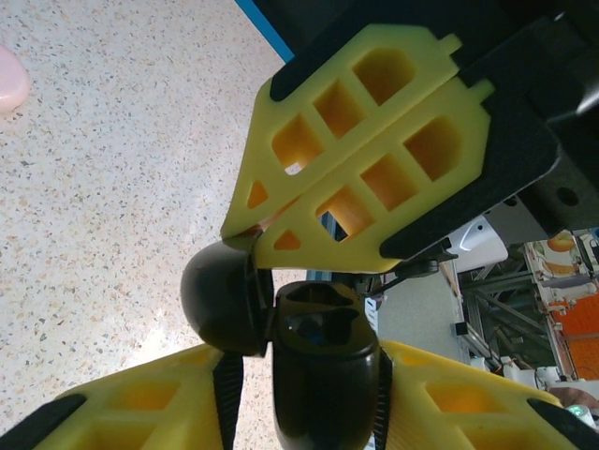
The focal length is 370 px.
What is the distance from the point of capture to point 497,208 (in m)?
0.12

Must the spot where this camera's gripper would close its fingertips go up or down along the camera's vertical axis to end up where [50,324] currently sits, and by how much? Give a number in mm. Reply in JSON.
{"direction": "down", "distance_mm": 26}

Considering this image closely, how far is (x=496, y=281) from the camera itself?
3518 mm

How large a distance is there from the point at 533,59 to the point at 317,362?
0.07 meters

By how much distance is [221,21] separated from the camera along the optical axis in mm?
464

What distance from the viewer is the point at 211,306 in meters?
0.07

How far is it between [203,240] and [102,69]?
16.5 cm

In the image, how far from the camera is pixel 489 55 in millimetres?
69

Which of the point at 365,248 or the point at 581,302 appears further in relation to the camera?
the point at 581,302

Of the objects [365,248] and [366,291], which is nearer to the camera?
[365,248]

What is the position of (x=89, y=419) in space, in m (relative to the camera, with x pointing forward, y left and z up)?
(0.061, 0.036, -0.033)

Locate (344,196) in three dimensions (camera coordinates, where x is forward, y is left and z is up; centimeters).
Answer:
(8.2, -1.0, 0.6)

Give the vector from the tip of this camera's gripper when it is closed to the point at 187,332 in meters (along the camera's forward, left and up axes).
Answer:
(0.196, 0.090, -0.052)

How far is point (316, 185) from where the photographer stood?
8.0 centimetres

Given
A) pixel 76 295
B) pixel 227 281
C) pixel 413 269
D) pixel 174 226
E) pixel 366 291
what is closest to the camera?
pixel 227 281

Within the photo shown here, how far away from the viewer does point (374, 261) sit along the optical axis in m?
0.08

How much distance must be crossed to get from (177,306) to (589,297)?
3.52m

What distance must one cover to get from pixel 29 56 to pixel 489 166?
31.3 cm

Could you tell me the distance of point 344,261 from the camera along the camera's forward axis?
80 mm

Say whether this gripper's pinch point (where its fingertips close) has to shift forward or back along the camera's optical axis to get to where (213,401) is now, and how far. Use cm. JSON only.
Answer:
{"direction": "back", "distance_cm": 2.5}

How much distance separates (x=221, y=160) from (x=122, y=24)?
0.15 meters

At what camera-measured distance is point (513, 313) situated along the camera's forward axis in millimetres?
3297

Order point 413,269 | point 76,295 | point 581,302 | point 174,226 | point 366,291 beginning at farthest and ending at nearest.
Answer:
point 581,302 > point 366,291 > point 413,269 > point 174,226 > point 76,295

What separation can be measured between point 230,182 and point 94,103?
0.469 feet

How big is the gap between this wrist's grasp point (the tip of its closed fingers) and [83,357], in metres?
0.20

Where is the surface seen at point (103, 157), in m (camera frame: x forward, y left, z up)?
(0.278, 0.150, 0.052)

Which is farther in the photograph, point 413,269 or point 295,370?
point 413,269
